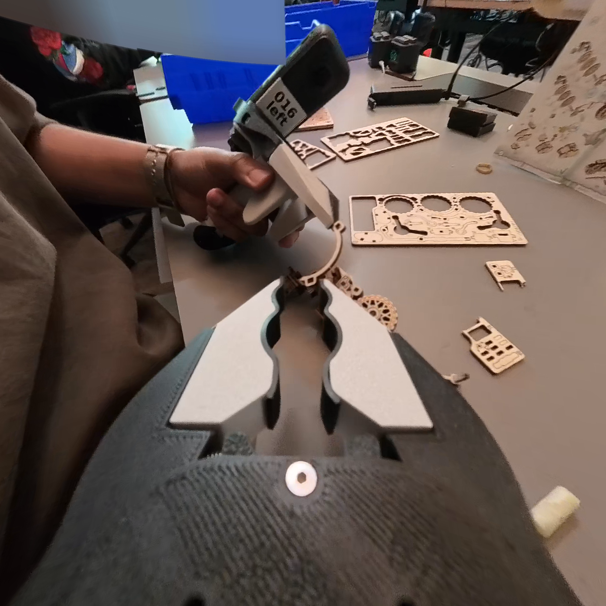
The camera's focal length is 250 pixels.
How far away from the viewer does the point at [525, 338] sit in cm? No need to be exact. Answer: 19 cm
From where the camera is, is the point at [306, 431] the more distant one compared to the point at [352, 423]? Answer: Yes
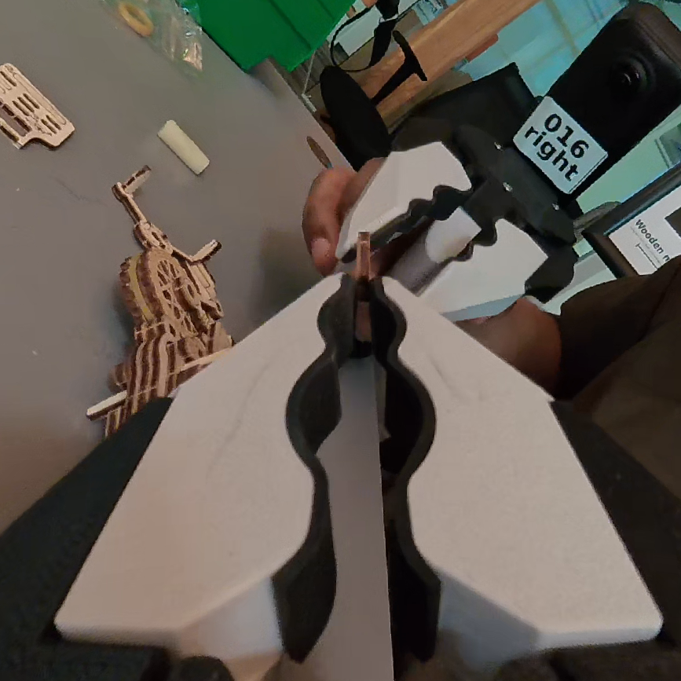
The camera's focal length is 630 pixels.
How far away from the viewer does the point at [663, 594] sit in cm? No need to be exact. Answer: 7 cm
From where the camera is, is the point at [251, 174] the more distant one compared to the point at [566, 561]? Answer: Yes
